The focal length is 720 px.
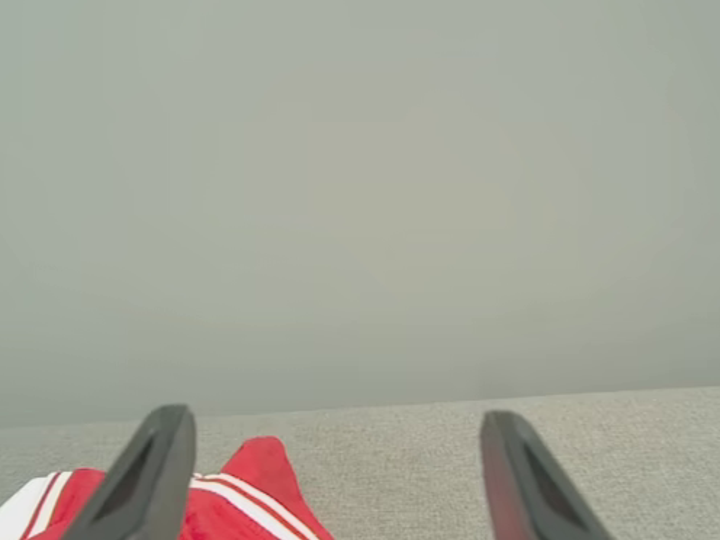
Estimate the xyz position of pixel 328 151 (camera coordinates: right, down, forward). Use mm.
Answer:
(-29, -103, 646)

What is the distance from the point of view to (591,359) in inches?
26.85

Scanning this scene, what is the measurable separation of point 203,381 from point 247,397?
0.161 ft

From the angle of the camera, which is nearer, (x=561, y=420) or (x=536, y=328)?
(x=561, y=420)

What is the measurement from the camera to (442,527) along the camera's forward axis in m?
0.354

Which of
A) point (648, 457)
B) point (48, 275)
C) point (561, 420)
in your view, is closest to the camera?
point (648, 457)

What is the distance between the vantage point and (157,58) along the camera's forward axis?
2.090 ft

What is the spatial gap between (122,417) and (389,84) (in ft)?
1.469

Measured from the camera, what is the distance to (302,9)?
613 mm

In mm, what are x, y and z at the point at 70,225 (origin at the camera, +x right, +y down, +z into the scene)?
(-288, -44, 696)

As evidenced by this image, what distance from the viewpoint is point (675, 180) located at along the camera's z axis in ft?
2.050

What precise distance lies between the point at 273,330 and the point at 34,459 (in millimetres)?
291

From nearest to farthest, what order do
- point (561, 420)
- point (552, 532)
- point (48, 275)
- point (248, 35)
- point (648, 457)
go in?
1. point (552, 532)
2. point (648, 457)
3. point (561, 420)
4. point (248, 35)
5. point (48, 275)

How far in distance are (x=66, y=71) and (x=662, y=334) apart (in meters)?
0.594

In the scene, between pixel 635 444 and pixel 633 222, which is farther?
pixel 633 222

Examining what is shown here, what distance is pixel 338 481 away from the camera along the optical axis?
1.319 ft

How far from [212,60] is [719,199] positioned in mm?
447

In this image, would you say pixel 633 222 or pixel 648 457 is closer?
pixel 648 457

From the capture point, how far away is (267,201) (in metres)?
0.667

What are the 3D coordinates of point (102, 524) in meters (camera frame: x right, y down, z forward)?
(-0.031, 0.030, 0.080)

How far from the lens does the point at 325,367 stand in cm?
71.4

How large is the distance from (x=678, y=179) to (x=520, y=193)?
129mm

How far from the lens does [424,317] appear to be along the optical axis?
686 millimetres
